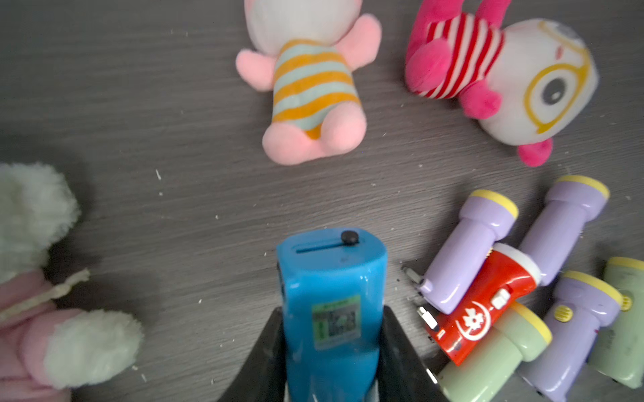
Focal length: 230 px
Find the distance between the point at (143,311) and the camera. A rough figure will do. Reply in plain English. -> Looks like 199 mm.
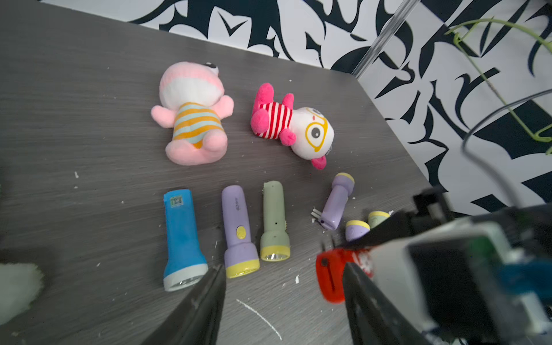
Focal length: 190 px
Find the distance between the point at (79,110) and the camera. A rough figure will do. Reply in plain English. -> Looks like 301 mm.
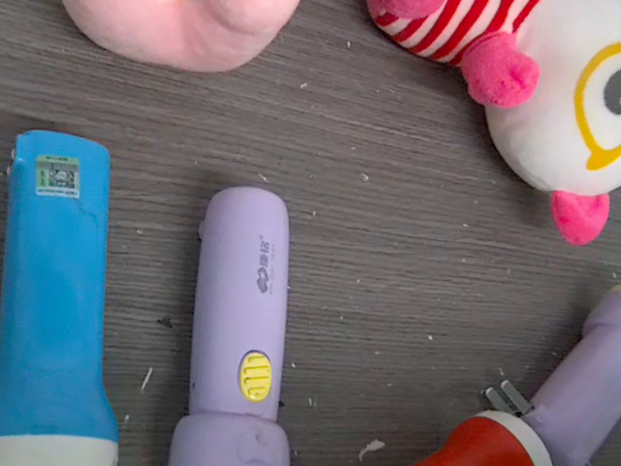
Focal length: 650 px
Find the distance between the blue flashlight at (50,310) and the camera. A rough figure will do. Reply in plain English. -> Looks like 200 mm.
